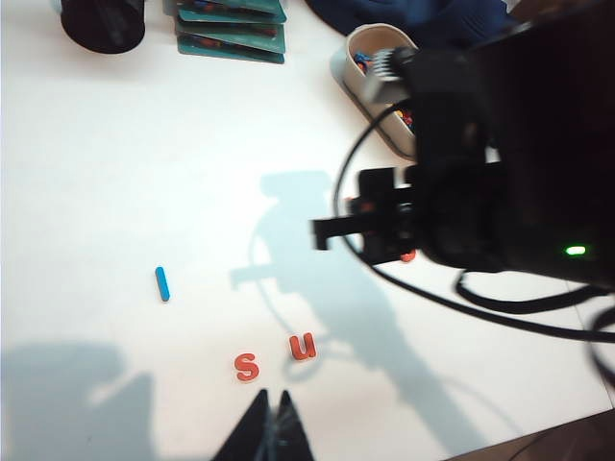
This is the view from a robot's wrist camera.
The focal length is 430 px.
Measured from the camera, the surface at (335, 350) is 43 cm away.
The distance between the lens and the surface at (464, 431) is 45 cm.
Relative to the camera, the surface at (307, 162) sits at a depth of 51 cm.
The vector from the surface at (551, 143) to the surface at (464, 431) has a length of 39 cm.
Between the surface at (113, 182) and the surface at (551, 143), the one lying at greater depth is the surface at (113, 182).
